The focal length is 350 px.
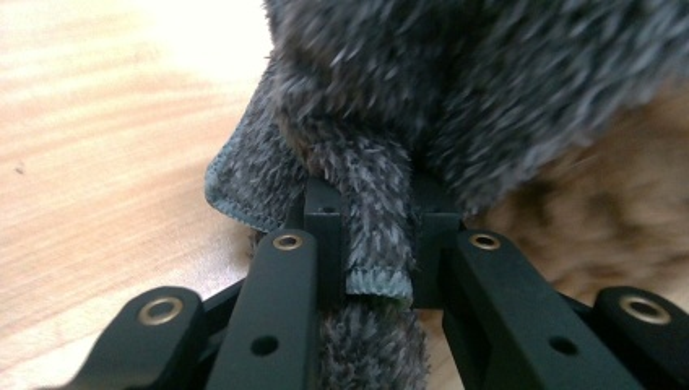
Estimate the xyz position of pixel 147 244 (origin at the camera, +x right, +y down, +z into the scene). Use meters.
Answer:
(-0.079, 0.020, 0.140)

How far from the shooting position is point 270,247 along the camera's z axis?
0.237 feet

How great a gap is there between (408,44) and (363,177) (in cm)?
3.4

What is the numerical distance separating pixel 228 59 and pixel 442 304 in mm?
177

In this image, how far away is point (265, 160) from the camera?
4.28 inches

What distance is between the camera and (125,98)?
0.572 ft

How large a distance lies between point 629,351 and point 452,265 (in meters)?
0.031

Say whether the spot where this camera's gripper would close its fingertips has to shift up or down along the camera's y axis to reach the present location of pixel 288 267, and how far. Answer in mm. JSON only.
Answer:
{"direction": "down", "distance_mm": 18}

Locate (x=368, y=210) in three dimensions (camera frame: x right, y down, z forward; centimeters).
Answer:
(0.5, 0.3, 8.2)

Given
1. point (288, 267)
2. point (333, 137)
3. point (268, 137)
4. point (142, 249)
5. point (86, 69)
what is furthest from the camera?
point (86, 69)

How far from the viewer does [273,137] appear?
0.109 metres

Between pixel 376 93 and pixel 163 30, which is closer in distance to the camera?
pixel 376 93

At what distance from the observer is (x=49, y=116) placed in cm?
16.3

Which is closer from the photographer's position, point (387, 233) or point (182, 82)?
point (387, 233)

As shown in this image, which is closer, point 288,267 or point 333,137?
point 288,267

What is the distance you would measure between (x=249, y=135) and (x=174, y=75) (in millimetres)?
103

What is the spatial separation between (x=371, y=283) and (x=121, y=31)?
211mm

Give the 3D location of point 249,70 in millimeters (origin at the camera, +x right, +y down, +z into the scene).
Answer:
(-53, -69, 195)

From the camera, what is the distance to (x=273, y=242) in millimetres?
74

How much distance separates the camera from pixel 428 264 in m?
0.081

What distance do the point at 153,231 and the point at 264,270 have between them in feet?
0.325

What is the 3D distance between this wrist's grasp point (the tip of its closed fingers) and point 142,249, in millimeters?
94

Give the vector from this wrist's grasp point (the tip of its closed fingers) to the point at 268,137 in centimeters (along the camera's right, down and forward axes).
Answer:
(-2.8, -1.3, 0.2)

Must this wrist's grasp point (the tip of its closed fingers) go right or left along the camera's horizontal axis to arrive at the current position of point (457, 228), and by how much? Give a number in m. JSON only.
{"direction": "right", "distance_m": 0.021}

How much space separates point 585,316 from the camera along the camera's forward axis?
0.062 metres

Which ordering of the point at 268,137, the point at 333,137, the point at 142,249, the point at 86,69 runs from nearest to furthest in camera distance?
the point at 333,137
the point at 268,137
the point at 142,249
the point at 86,69

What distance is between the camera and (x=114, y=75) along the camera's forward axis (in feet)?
0.592
